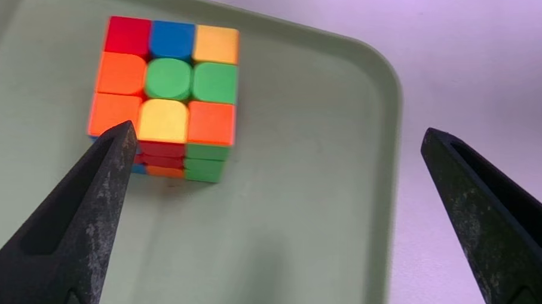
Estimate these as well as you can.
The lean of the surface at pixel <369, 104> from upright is 89°.
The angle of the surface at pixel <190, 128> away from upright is 88°.
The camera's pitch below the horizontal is 68°.
